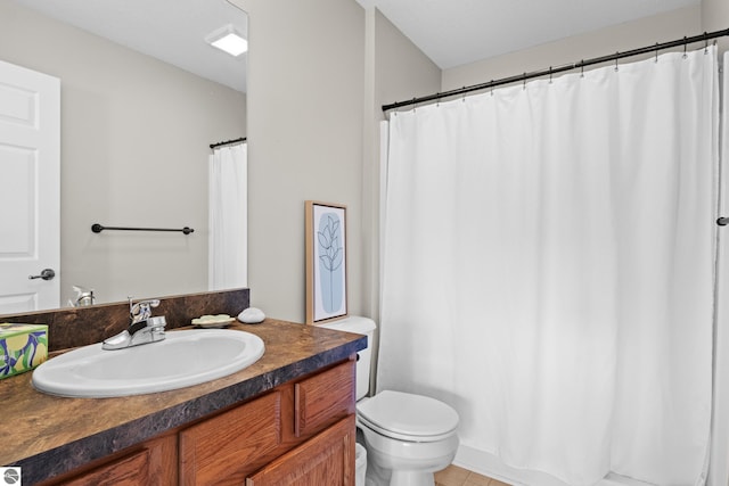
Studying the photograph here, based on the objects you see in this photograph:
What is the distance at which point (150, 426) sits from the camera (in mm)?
646

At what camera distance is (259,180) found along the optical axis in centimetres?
158

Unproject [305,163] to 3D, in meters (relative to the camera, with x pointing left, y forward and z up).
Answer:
(0.28, 1.81, 0.37)

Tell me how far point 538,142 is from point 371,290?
116 cm

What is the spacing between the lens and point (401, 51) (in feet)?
8.01

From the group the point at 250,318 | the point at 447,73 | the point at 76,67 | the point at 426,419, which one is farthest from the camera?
the point at 447,73

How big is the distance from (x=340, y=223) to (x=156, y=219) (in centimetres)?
96

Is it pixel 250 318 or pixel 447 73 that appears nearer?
pixel 250 318

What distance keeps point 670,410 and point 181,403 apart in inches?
74.4

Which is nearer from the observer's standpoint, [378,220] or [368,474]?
[368,474]

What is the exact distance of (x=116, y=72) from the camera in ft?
3.70

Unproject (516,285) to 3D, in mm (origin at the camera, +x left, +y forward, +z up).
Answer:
(-747, 1898, -207)

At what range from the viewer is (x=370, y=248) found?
2254 millimetres

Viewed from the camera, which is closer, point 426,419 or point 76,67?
point 76,67

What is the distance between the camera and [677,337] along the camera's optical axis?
1.60 meters

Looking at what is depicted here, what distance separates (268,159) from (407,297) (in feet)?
3.56

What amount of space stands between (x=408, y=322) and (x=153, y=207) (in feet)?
4.73

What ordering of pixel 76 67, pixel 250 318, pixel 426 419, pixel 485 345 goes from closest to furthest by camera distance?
pixel 76 67 < pixel 250 318 < pixel 426 419 < pixel 485 345

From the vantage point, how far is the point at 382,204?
89.8 inches

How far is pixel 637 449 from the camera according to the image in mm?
1661

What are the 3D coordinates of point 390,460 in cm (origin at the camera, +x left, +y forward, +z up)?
(-10, 155, -87)

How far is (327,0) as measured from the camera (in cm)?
195

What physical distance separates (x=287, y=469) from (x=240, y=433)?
0.60ft
